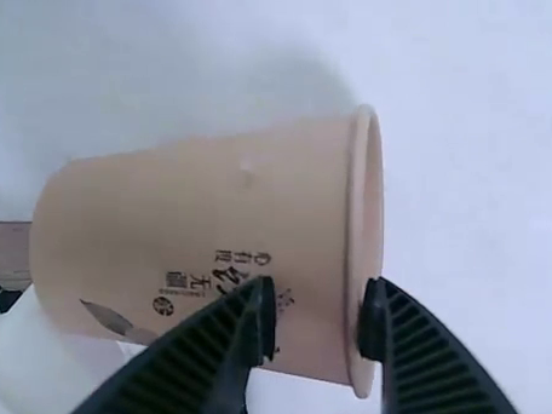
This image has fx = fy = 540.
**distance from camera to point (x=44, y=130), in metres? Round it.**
0.18 m or so.

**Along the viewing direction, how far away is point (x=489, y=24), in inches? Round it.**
Depth: 6 in.

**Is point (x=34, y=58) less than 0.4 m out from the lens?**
Yes.

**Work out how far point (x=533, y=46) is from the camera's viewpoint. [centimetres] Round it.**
15 cm from the camera.

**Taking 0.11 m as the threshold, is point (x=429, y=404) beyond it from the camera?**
No.

